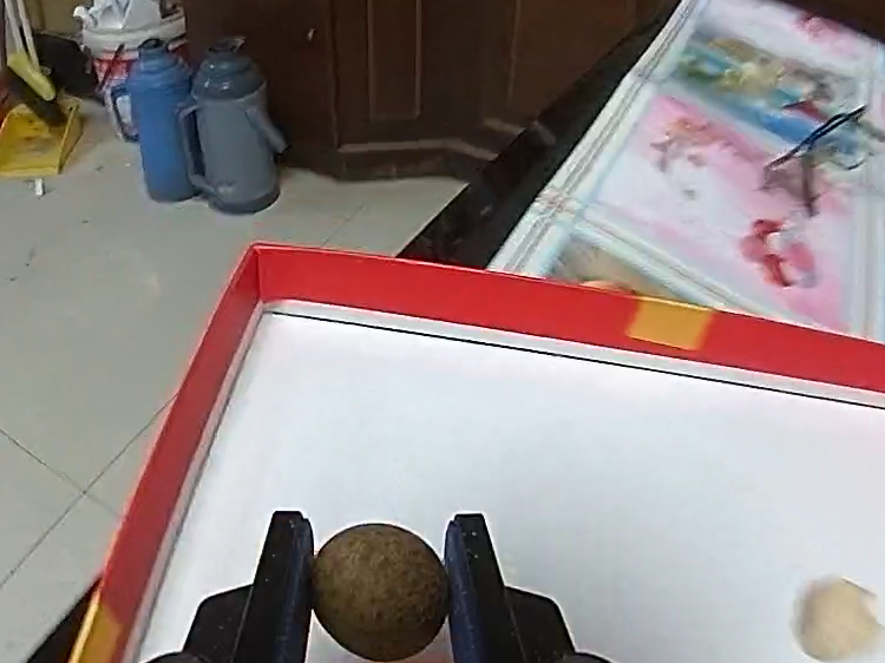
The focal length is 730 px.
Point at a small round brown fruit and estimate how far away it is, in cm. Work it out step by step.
Pixel: (382, 593)
Edge pixels: (329, 540), (430, 641)
Size in pixels = √((430 − 329)² + (641 − 540)²) = 143 px
Physical size ≈ 2.4 cm
Distance from the camera = focal length × physical size / size in pixels = 730 × 2.4 / 143 = 12.3 cm
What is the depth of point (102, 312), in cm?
135.6
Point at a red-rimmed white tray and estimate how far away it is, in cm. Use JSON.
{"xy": [664, 466], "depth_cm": 20.0}
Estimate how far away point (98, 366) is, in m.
1.266
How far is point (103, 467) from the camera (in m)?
1.122
